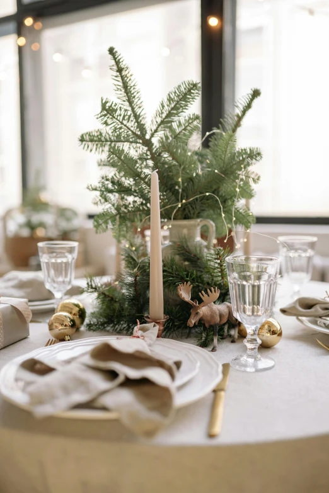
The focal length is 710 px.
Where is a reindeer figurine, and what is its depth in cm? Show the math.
Pixel: (209, 311)
Edges: (179, 284), (237, 338)
Apparent span = sqrt((237 - 179)^2 + (338 - 284)^2) = 79 px
True span ≈ 11.9 cm
Depth = focal length * true span / apparent span = 710 * 11.9 / 79 = 106.9 cm
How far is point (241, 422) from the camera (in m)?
0.85
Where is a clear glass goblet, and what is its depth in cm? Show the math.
Pixel: (253, 303)
Edges: (251, 371), (253, 255)
Apparent span = sqrt((253 - 251)^2 + (371 - 255)^2) = 116 px
True span ≈ 16.5 cm
Depth = focal length * true span / apparent span = 710 * 16.5 / 116 = 101.0 cm
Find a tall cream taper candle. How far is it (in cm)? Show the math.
Pixel: (155, 252)
Edges: (154, 171), (155, 318)
Apparent span = sqrt((155 - 154)^2 + (318 - 171)^2) = 147 px
True span ≈ 22.3 cm
Depth = focal length * true span / apparent span = 710 * 22.3 / 147 = 107.7 cm
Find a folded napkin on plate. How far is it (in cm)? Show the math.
Pixel: (108, 381)
Edges: (17, 376), (172, 383)
Apparent span = sqrt((172 - 17)^2 + (383 - 376)^2) = 155 px
True span ≈ 18.5 cm
Depth = focal length * true span / apparent span = 710 * 18.5 / 155 = 84.7 cm
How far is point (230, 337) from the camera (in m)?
1.17
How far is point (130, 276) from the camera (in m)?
1.18
